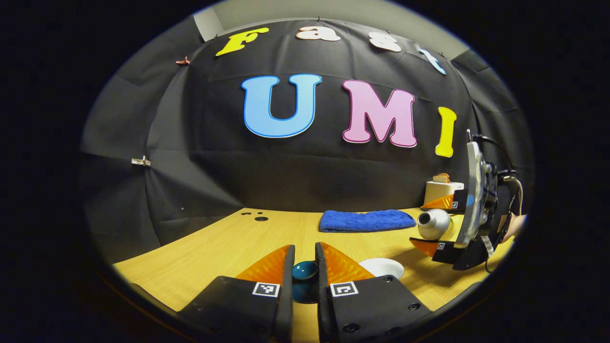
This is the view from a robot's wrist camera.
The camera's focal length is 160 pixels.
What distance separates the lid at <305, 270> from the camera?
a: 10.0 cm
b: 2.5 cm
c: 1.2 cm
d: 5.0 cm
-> a
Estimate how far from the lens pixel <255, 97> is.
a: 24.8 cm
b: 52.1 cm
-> b
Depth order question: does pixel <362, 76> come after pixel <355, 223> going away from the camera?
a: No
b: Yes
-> b
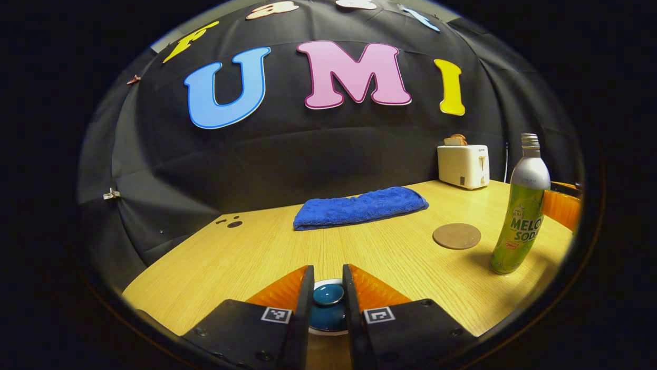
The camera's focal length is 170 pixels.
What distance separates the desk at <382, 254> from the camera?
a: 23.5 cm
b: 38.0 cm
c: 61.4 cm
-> a
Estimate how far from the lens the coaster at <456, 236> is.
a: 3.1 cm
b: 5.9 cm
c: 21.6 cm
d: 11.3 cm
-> c
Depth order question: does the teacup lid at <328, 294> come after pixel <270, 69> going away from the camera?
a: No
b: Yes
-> a
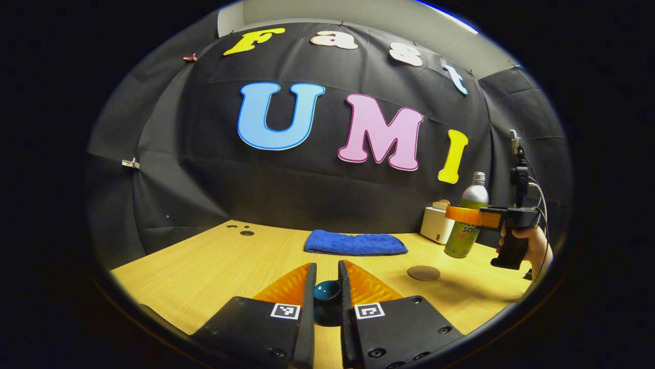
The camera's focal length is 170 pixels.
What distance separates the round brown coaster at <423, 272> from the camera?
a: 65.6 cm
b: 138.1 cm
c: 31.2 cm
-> c
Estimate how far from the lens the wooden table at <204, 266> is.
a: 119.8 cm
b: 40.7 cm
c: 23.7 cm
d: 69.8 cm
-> c
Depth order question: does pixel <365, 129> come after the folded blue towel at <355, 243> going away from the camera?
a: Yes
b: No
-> a
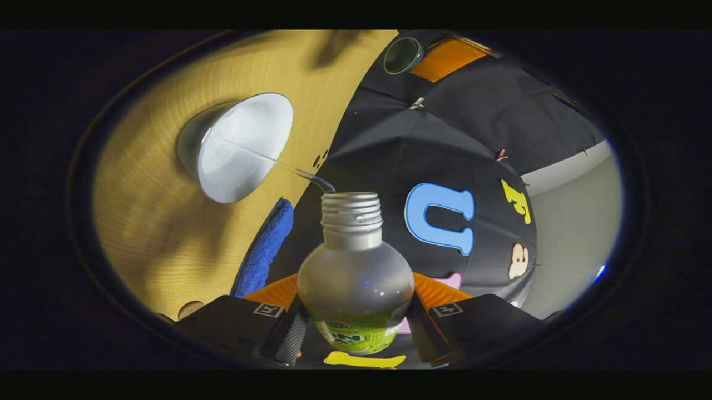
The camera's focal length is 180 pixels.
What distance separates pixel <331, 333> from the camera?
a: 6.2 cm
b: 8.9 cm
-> b
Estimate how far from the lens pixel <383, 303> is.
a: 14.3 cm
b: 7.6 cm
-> b
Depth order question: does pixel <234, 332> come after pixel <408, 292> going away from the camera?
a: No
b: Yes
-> a
